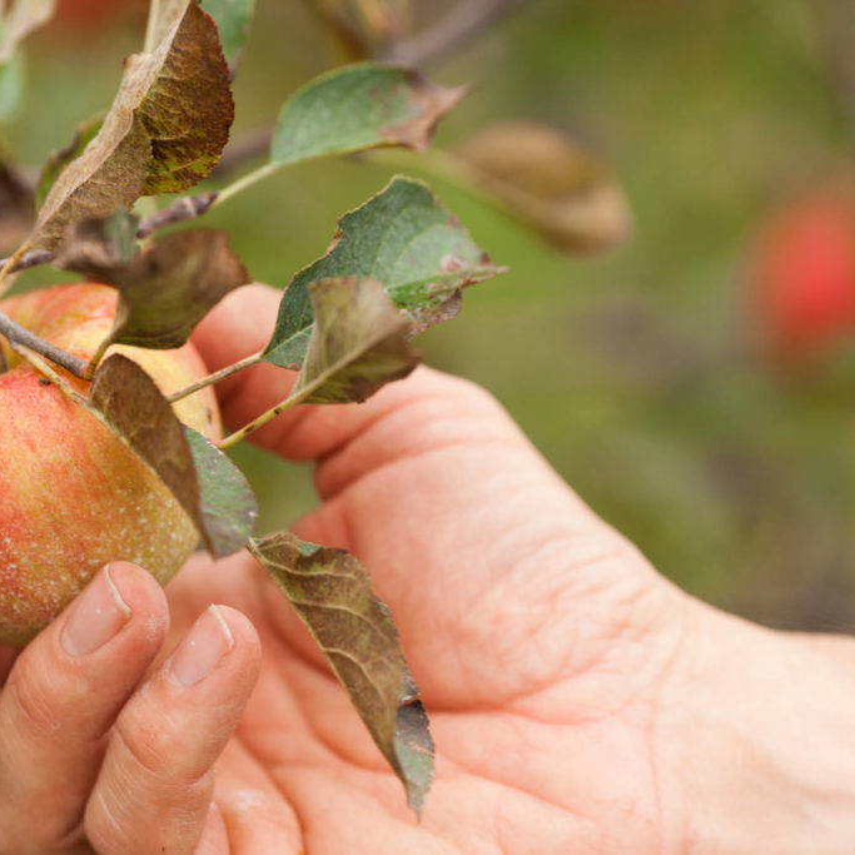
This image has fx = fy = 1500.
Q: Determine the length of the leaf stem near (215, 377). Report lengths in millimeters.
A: 17 millimeters.
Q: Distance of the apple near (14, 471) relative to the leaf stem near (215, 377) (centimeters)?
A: 4.0 centimeters.
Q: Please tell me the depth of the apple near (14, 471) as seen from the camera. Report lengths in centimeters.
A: 25.8 centimeters.
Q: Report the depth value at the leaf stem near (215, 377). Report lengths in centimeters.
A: 24.5 centimeters.
